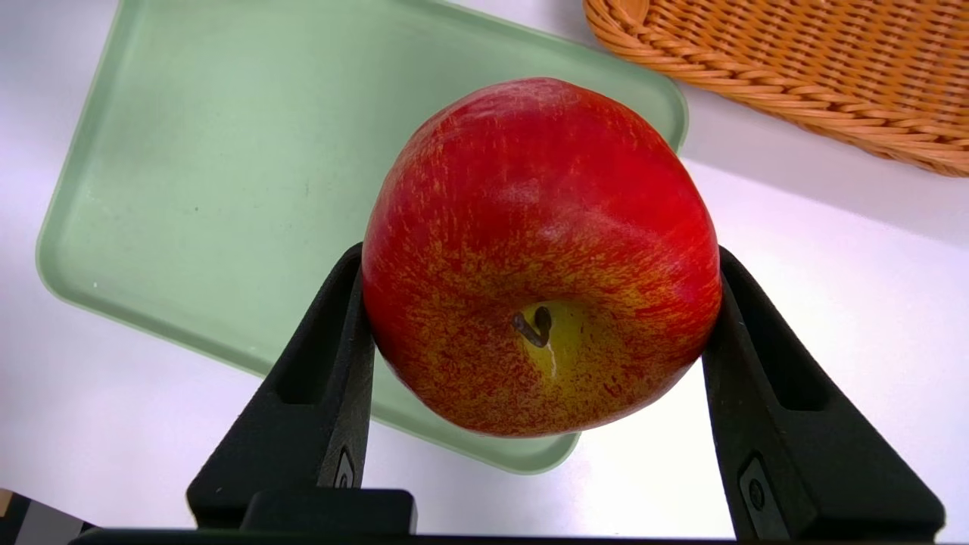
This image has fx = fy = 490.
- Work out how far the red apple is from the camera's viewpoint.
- 7.8 cm
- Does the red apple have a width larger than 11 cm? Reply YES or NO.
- NO
